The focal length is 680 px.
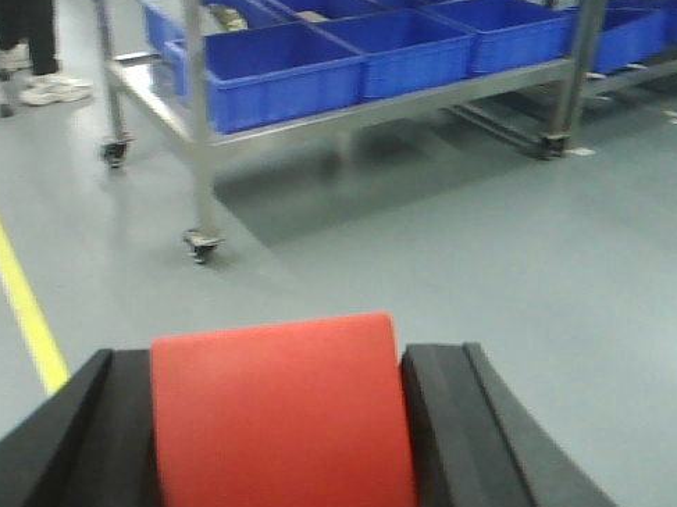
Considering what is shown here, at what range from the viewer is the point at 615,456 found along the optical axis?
1.498m

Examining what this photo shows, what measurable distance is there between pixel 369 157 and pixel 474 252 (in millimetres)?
685

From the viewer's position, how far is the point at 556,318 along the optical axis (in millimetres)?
1864

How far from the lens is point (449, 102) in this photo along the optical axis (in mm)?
2186

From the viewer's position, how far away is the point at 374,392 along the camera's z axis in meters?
0.107

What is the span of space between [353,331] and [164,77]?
86.62 inches

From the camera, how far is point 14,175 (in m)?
2.349

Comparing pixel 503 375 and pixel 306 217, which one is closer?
pixel 503 375

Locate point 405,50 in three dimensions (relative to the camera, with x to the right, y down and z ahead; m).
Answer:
(0.194, -0.594, 2.009)

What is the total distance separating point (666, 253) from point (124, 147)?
180.7 centimetres

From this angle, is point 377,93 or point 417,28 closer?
point 377,93

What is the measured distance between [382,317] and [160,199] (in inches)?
88.28

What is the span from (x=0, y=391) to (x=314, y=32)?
1.335 m

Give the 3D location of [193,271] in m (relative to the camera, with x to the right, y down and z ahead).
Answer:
(-0.409, 0.052, 1.927)

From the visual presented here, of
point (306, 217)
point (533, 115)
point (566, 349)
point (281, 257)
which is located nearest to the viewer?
point (566, 349)

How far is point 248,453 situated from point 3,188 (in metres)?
2.445

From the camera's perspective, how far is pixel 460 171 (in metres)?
2.557

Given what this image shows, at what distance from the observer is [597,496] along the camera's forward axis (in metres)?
0.086

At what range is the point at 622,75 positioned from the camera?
2721 mm

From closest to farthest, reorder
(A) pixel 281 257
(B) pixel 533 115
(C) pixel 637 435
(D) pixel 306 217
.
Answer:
(C) pixel 637 435 < (A) pixel 281 257 < (D) pixel 306 217 < (B) pixel 533 115

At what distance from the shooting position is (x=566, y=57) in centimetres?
245.8

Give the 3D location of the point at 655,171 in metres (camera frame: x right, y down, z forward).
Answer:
(1.162, -0.306, 2.635)

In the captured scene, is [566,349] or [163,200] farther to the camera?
[163,200]
